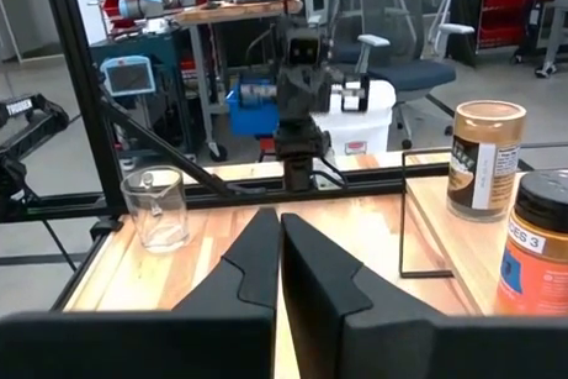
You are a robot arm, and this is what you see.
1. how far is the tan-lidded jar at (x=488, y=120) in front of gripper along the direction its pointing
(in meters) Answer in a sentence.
Depth-wise, along the approach, the tan-lidded jar at (x=488, y=120) lies in front of the fingers by 0.260 m.
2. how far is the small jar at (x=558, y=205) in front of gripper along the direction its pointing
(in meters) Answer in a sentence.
Depth-wise, along the approach, the small jar at (x=558, y=205) lies in front of the fingers by 0.115 m.
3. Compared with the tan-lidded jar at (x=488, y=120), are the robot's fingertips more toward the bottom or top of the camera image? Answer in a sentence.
The robot's fingertips are closer to the bottom edge than the tan-lidded jar at (x=488, y=120).
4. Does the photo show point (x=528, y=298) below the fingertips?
Yes.
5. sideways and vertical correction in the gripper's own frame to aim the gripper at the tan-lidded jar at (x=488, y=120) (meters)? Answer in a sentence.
Aligning the claw with the tan-lidded jar at (x=488, y=120) in gripper coordinates takes 0.216 m to the right and 0.038 m down.
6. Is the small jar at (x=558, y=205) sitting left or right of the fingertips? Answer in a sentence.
To bring the tool in line with the small jar at (x=558, y=205), nudge it right.
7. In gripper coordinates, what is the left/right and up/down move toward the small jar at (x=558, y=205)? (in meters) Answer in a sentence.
The alignment correction needed for the small jar at (x=558, y=205) in the gripper frame is 0.177 m to the right and 0.052 m down.
